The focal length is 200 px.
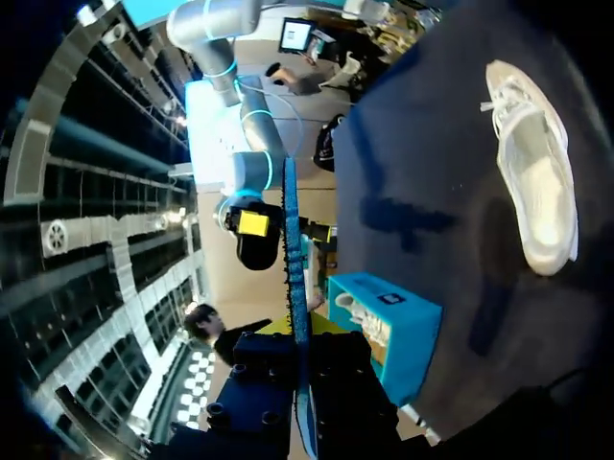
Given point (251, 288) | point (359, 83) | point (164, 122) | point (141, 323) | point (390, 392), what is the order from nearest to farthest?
point (390, 392) → point (359, 83) → point (251, 288) → point (141, 323) → point (164, 122)

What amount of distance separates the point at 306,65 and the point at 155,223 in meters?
5.40

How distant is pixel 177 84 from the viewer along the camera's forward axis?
12.656ft

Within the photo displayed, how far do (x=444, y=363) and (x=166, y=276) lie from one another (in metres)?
6.25

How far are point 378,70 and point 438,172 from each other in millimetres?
1948

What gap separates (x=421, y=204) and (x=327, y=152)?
4.252 feet

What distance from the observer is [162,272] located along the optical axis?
15.463 feet

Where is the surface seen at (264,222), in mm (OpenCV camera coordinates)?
(-43, -13, 212)

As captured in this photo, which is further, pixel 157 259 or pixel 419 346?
pixel 157 259

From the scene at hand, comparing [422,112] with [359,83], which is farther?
[359,83]

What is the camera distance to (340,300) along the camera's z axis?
0.61m

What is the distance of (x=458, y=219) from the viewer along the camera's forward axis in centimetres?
29.8

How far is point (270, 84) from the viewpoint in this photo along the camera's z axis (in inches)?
66.83

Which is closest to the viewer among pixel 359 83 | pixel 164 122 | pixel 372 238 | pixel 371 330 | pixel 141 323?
pixel 371 330

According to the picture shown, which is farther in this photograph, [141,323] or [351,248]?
[141,323]

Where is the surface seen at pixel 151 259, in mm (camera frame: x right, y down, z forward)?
(-4208, 662, 4362)

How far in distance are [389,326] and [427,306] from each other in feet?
0.39

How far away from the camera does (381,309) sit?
0.37 metres

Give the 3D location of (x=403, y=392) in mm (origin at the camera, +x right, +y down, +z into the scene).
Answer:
(232, 371, 327)

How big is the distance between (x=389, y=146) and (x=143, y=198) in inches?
231.30

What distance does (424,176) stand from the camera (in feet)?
1.25

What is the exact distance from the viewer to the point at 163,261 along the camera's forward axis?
5018 millimetres

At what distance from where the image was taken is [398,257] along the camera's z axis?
497 millimetres
